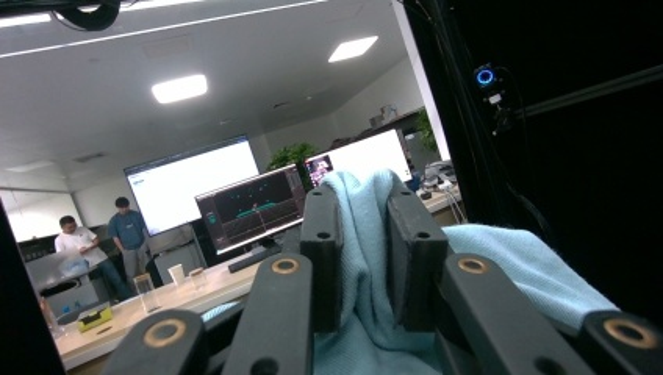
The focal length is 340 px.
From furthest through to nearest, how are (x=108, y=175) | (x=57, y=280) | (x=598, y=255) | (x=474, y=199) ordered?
1. (x=108, y=175)
2. (x=57, y=280)
3. (x=474, y=199)
4. (x=598, y=255)

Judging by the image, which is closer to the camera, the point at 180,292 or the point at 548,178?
the point at 548,178

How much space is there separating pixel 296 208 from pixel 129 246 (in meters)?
4.134

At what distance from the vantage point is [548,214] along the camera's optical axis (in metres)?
1.386

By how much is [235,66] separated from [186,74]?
635 mm

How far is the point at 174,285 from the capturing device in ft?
6.144

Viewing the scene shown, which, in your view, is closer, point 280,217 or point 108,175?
point 280,217

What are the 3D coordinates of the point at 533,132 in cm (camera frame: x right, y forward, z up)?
(79.9, 131.6, 21.6)

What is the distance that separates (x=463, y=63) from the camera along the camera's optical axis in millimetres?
1440

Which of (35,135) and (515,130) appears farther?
(35,135)

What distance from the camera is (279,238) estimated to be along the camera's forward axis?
210.2cm

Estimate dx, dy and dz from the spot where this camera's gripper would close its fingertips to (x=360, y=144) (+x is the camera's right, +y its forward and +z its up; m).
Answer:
(0.180, 1.991, 0.271)

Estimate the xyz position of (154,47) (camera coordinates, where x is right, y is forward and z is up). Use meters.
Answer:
(-1.938, 3.707, 1.541)

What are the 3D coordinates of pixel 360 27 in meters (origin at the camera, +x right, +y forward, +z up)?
(0.428, 4.700, 2.229)

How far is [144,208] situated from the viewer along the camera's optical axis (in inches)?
184.51

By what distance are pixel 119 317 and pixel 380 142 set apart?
1661 millimetres

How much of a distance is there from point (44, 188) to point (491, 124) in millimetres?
6720

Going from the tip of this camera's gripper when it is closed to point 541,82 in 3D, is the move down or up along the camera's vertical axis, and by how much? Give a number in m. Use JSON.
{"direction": "up", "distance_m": 0.391}

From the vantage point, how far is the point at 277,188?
203.6 centimetres

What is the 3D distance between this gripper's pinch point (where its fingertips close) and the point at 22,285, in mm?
1228

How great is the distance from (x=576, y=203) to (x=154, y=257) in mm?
5142

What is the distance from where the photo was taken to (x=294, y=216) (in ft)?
6.700

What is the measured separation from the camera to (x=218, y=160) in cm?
502.4

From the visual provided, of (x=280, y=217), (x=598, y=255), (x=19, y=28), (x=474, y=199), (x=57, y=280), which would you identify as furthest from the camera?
(x=57, y=280)

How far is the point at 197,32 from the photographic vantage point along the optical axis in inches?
146.01

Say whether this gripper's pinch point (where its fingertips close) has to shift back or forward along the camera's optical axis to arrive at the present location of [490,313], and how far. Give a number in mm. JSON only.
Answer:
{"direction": "back", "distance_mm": 57}

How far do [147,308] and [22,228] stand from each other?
517.2 cm
